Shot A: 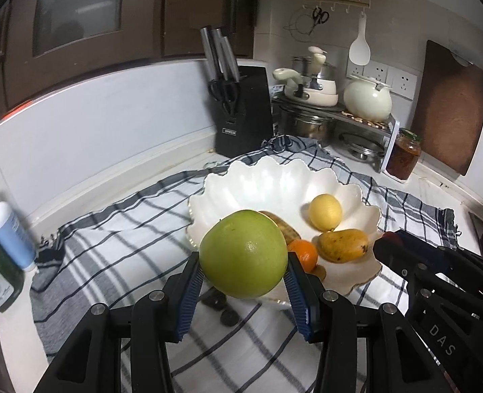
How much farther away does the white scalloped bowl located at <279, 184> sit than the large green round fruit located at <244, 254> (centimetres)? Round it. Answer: approx. 29 centimetres
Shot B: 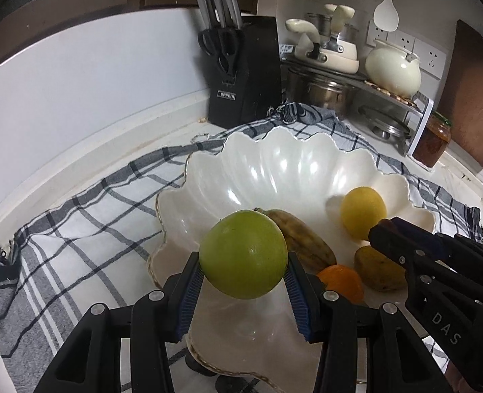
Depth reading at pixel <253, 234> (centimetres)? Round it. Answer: approx. 9 centimetres
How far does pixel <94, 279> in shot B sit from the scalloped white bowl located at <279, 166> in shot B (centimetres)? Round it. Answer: approx. 26 centimetres
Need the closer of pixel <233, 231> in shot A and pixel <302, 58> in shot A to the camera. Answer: pixel <233, 231> in shot A
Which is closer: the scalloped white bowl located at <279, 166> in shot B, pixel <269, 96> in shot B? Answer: the scalloped white bowl located at <279, 166> in shot B
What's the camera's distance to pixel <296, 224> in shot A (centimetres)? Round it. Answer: approx. 33 centimetres
